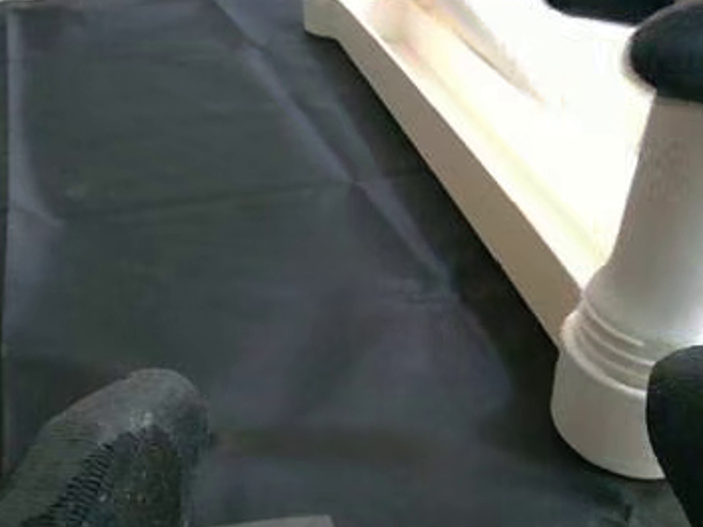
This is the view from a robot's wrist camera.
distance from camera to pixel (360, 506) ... 230 millimetres.
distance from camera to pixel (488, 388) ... 275 millimetres.
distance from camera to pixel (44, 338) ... 293 millimetres.
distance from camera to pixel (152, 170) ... 409 millimetres.
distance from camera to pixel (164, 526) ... 83 millimetres.
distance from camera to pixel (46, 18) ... 602 millimetres.
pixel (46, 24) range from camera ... 592 millimetres.
